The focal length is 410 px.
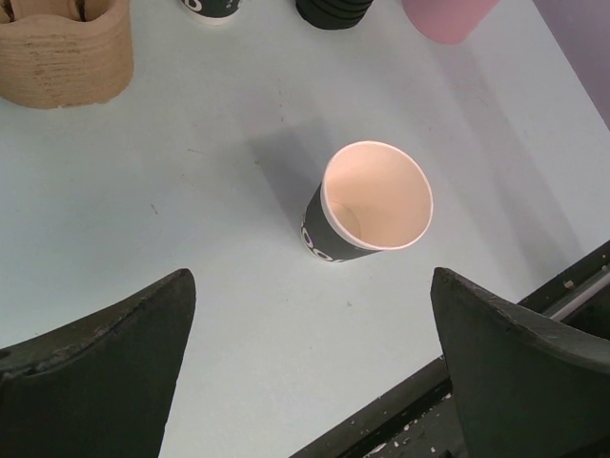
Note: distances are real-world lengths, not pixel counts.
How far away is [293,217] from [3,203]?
9.28 inches

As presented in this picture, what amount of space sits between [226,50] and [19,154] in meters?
0.214

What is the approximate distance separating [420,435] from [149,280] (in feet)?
0.918

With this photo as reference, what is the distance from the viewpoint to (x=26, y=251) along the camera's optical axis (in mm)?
320

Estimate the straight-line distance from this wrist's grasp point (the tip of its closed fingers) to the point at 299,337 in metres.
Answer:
0.231

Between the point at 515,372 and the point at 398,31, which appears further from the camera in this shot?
the point at 398,31

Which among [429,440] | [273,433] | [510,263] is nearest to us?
[273,433]

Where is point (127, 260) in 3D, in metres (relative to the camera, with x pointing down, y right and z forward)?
(0.026, -0.146, 0.340)

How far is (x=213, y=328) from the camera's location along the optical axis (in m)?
0.346

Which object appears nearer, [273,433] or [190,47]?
[273,433]

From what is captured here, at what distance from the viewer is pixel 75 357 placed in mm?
77

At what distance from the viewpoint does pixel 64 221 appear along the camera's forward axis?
0.334 m

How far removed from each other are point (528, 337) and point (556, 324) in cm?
1.2

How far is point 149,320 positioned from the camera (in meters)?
0.109

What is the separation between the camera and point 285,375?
35.3 cm

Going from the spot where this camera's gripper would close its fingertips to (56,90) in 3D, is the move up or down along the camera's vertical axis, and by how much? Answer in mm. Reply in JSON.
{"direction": "up", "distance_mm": 118}

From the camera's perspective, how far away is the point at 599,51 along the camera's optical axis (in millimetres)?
620

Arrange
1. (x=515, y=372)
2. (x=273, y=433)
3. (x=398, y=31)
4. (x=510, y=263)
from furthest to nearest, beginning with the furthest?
(x=398, y=31)
(x=510, y=263)
(x=273, y=433)
(x=515, y=372)

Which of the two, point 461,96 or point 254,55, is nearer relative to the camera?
point 254,55

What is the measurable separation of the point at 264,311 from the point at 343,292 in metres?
0.079

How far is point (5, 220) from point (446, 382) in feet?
1.350

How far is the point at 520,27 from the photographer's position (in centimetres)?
58.9

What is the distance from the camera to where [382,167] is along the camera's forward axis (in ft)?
1.093

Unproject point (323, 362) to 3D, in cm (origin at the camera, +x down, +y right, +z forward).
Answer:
(11.9, 1.7, 36.6)

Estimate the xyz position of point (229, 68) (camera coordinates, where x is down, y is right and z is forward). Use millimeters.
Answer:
(-164, -77, 419)

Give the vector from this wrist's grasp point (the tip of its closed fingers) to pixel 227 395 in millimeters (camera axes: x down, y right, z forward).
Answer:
(118, -66, 186)

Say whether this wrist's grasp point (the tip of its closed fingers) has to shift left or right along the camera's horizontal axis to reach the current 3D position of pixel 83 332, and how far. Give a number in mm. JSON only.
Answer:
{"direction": "left", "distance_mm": 51}
